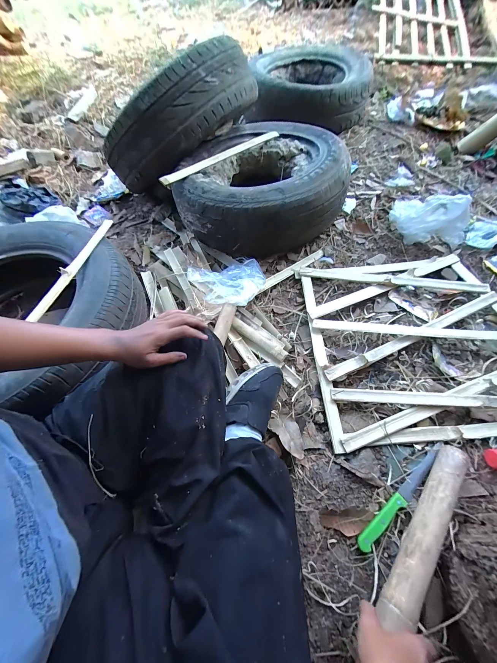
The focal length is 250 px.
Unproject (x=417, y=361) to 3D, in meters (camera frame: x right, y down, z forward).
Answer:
(0.411, 0.074, 0.605)

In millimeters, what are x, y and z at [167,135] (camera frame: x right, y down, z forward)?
(-261, -628, 797)

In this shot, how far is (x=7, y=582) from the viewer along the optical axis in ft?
0.661

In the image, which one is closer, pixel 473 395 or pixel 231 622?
pixel 231 622

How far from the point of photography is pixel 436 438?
504mm

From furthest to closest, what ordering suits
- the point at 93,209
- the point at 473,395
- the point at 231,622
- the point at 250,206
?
1. the point at 93,209
2. the point at 250,206
3. the point at 473,395
4. the point at 231,622

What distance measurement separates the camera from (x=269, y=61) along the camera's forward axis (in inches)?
49.97

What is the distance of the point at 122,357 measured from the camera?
1.301 feet

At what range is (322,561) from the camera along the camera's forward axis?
16.88 inches

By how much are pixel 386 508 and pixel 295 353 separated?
356mm

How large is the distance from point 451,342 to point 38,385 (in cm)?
91.1

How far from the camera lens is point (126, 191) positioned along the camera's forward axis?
113.1cm

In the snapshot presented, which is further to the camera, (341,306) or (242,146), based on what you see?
(242,146)

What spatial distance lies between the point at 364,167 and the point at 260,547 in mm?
1291

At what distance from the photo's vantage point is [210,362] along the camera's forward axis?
1.514 ft

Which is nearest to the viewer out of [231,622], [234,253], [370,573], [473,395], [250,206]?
[231,622]

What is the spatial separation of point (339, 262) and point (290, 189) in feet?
0.889

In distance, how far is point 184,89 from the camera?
0.704 metres

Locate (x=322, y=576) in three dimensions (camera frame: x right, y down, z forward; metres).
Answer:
(0.124, 0.412, 0.416)

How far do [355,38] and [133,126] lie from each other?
2.182m

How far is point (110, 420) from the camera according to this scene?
420mm

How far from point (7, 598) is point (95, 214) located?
1.241 m

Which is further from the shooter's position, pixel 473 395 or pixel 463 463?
pixel 473 395
